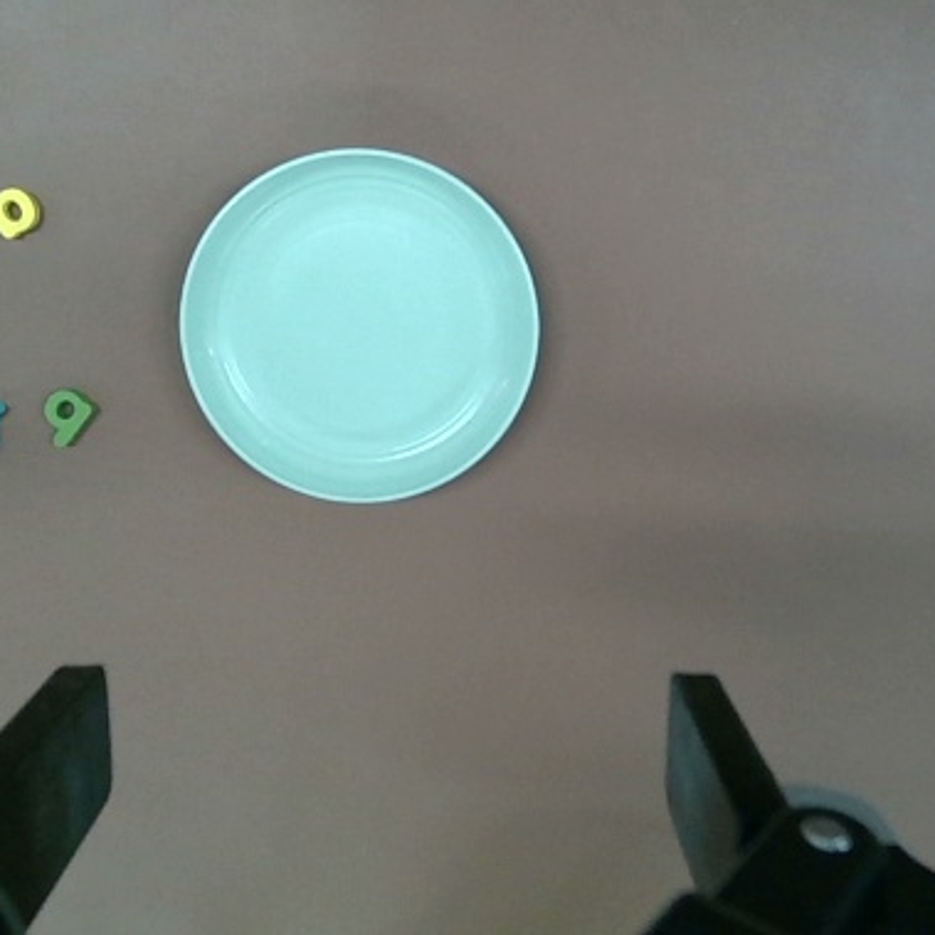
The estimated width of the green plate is 20.0 cm.
